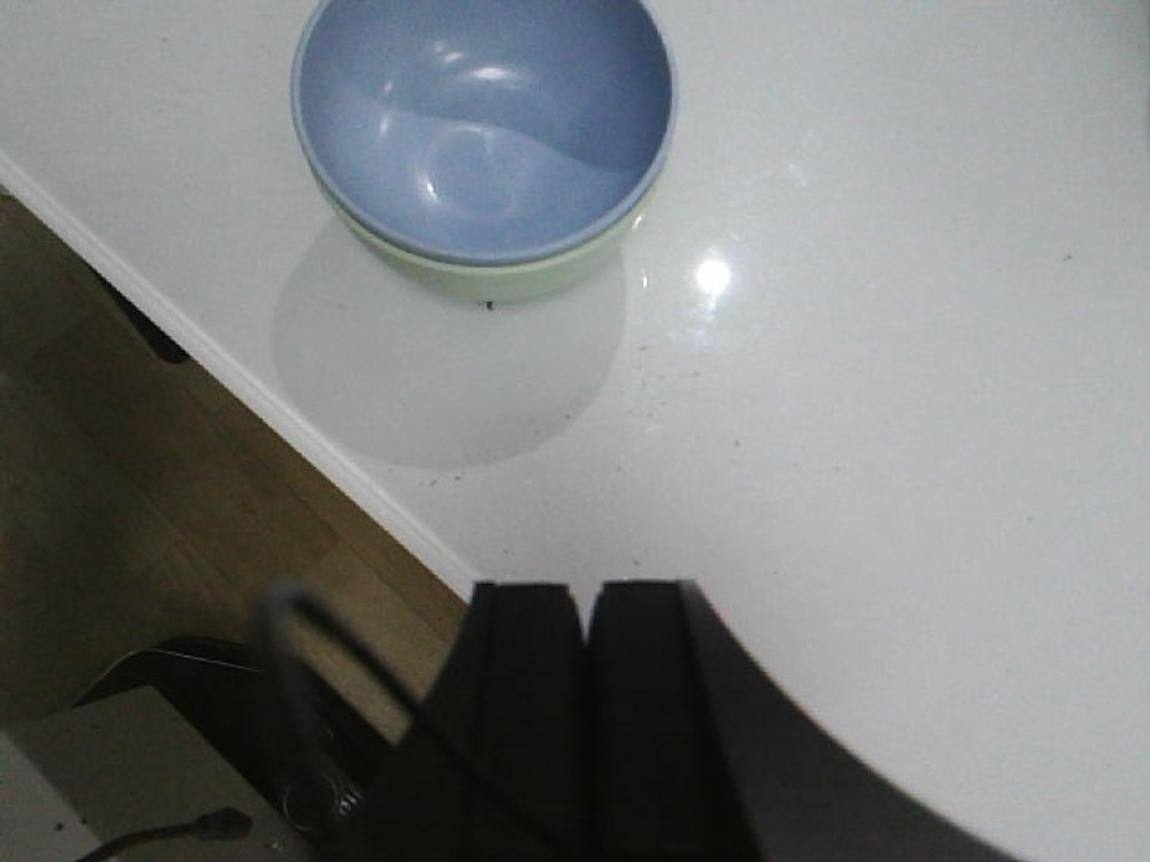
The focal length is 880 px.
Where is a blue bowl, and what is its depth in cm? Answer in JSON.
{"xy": [486, 133], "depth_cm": 36.9}
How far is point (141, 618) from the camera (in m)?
0.986
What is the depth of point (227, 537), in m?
1.023
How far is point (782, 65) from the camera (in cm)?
41.2
